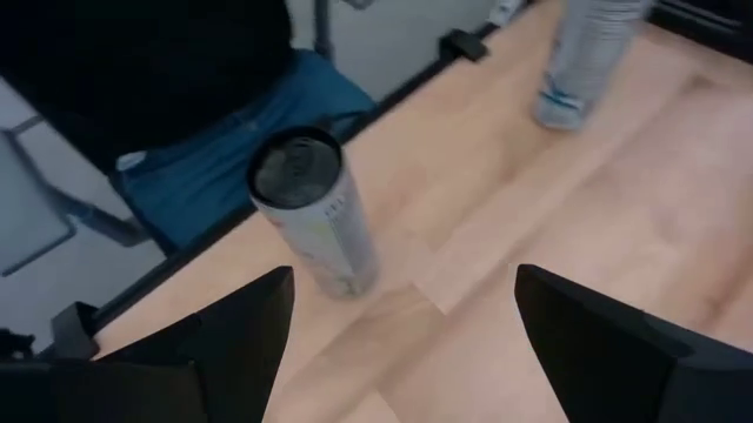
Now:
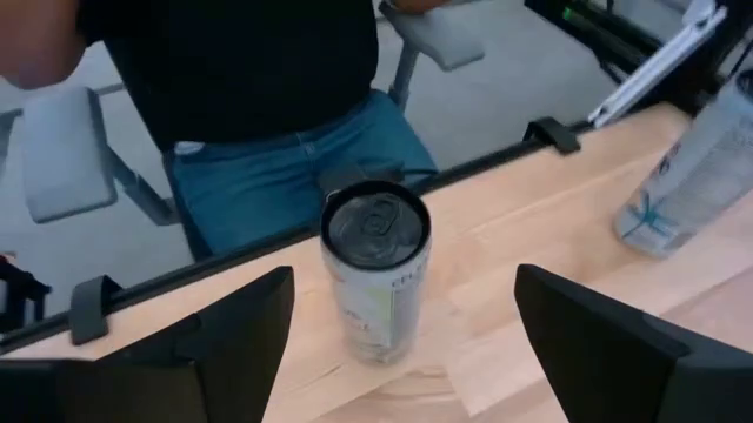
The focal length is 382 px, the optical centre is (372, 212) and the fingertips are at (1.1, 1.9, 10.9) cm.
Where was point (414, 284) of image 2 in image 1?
[349, 209]
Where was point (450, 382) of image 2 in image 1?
[420, 292]
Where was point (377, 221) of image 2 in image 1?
[298, 164]
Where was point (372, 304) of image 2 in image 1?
[319, 239]
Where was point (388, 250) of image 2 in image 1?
[314, 185]
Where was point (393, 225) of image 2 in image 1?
[312, 162]
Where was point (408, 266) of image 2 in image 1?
[333, 192]
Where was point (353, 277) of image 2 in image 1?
[288, 218]
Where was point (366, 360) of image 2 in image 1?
[341, 296]
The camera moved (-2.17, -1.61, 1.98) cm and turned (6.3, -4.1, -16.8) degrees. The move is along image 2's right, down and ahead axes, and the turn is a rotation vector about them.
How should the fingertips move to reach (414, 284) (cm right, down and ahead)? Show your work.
Same point in image 1: (349, 209)
Lens distortion: small
Corrected for the turn = (349, 209) rotated by (-6.3, 4.1, 16.8) degrees = (372, 248)
Shift in x = 372 - 414 = -42 px
Pixels from centre = 372 - 372 = 0 px
Depth = (focal length * move right - pixels from centre * move ahead) / shift = (382 * (-2.17) - 0 * 1.98) / (-42) = (-828.94 - 0) / (-42) = -828.94 / (-42) = 19.7 cm
Right of the camera = (x - centre x) * depth / focal length = (414 - 372) * 19.7 / 382 = 2.2 cm
Down from the camera = (y - centre y) * depth / focal length = (284 - 212) * 19.7 / 382 = 3.7 cm
Offset = (right, down, depth) - fingertips = (2.2, 3.7, 19.7) - (1.1, 1.9, 10.9) = (1.1, 1.8, 8.8) cm
Would closing now pinch that exact spot? no
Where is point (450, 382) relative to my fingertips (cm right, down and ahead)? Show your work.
Same point in image 1: (420, 292)
Lens distortion: small
Corrected for the turn = (420, 292) rotated by (-6.3, 4.1, 16.8) degrees = (417, 353)
Shift in x = 417 - 450 = -33 px
Pixels from centre = 417 - 372 = 45 px
Depth = (focal length * move right - pixels from centre * move ahead) / shift = (382 * (-2.17) - 45 * 1.98) / (-33) = (-828.94 - 89.1) / (-33) = -918.04 / (-33) = 27.8 cm
Right of the camera = (x - centre x) * depth / focal length = (450 - 372) * 27.8 / 382 = 5.7 cm
Down from the camera = (y - centre y) * depth / focal length = (382 - 212) * 27.8 / 382 = 12.4 cm
Offset = (right, down, depth) - fingertips = (5.7, 12.4, 27.8) - (1.1, 1.9, 10.9) = (4.6, 10.5, 16.9) cm
Would closing now pinch that exact spot? no
